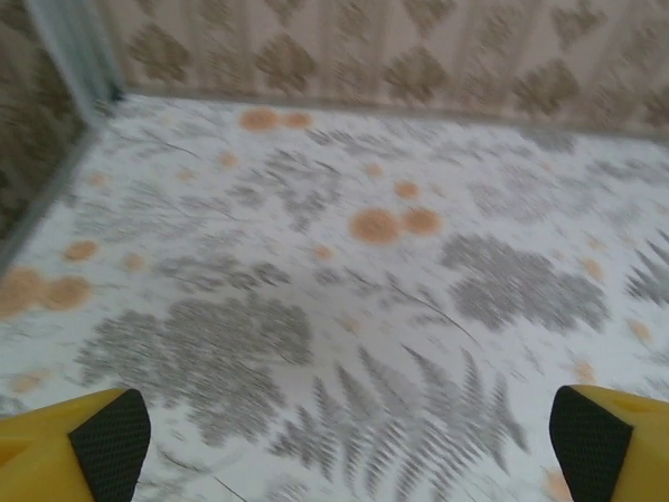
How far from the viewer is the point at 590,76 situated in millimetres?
445

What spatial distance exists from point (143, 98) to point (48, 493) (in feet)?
1.598

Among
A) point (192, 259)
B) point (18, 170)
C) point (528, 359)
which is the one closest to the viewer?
point (528, 359)

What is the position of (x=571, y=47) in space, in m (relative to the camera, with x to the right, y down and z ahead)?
(0.236, -0.203, 0.425)

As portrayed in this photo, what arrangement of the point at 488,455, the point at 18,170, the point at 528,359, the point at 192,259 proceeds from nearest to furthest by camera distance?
the point at 488,455 < the point at 528,359 < the point at 192,259 < the point at 18,170

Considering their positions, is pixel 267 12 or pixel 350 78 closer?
pixel 267 12

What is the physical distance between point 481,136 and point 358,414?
0.313m

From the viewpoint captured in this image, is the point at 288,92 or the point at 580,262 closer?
the point at 580,262

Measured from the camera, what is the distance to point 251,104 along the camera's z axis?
1.559ft

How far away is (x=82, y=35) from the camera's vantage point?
17.84 inches

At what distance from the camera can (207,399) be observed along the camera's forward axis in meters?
0.280

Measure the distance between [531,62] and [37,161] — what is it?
1.694 feet

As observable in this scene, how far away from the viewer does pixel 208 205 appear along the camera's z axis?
382 mm

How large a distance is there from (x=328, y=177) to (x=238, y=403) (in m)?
0.217

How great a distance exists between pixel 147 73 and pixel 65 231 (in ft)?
0.783

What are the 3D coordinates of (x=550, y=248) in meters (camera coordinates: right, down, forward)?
(0.182, -0.002, 0.361)

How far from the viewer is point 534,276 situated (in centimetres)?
34.3

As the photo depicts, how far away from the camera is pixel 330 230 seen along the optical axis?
0.367m

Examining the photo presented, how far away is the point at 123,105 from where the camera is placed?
0.468 meters

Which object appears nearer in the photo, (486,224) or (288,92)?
(486,224)

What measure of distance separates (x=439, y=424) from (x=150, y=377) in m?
0.189

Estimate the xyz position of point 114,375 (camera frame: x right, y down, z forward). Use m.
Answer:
(-0.145, 0.082, 0.288)

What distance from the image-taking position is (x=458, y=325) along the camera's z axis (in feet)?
1.036
